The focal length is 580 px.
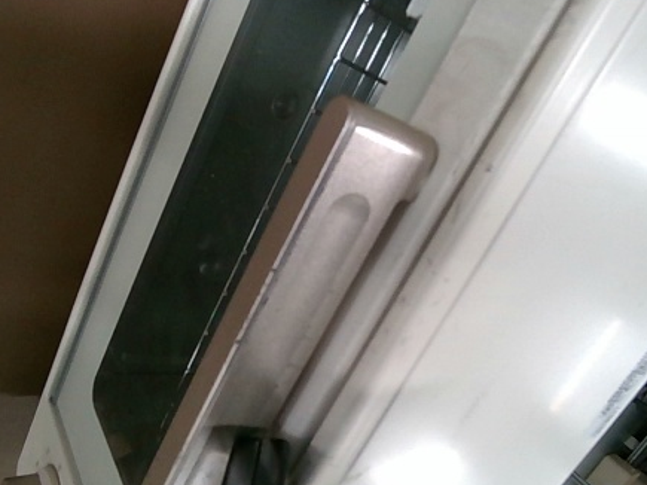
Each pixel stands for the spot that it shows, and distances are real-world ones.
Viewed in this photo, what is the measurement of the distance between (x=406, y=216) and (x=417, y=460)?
85 millimetres

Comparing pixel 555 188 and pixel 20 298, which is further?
pixel 20 298

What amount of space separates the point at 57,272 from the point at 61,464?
102 mm

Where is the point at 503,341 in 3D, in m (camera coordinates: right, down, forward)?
(0.052, 0.029, 0.166)

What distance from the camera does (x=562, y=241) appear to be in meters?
0.155

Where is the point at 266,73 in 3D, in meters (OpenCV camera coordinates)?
(-0.020, -0.059, 0.202)

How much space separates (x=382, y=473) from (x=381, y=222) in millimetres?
81

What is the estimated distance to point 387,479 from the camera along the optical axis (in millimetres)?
173

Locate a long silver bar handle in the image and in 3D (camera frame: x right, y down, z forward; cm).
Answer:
(320, 256), at (-0.1, 0.3, 13.2)

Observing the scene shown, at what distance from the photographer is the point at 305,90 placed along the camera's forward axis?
0.184m

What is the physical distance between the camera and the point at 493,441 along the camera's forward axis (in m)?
0.205

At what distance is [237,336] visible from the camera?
0.134 meters

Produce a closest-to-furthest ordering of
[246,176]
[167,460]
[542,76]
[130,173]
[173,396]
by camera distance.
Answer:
[542,76]
[167,460]
[246,176]
[173,396]
[130,173]

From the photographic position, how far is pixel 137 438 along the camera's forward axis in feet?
0.767

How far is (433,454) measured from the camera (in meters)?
0.182

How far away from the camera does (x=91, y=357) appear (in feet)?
0.905

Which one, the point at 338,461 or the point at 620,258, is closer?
the point at 338,461

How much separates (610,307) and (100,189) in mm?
244
